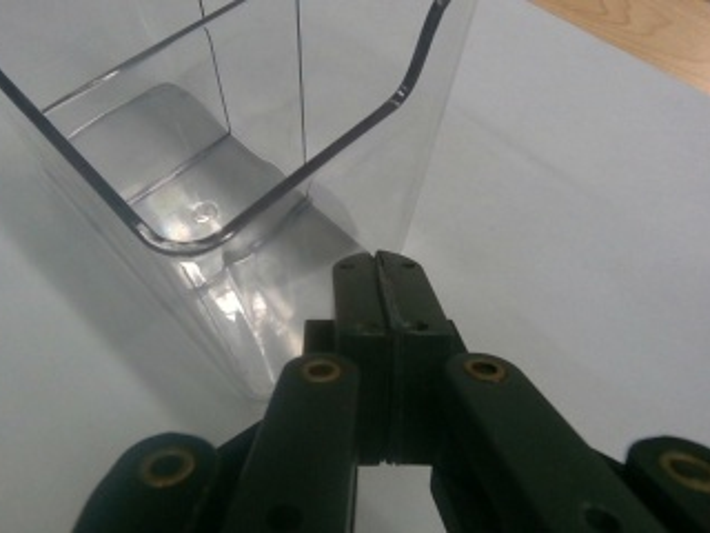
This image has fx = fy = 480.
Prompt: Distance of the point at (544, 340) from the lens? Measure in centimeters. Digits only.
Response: 14.8

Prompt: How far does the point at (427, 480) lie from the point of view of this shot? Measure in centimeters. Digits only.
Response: 12.8

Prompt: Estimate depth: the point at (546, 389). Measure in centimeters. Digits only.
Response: 14.1

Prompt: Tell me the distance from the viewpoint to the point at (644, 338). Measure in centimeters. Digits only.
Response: 15.0

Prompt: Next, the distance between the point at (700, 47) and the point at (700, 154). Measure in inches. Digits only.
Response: 3.9

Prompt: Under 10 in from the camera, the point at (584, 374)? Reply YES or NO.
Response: YES

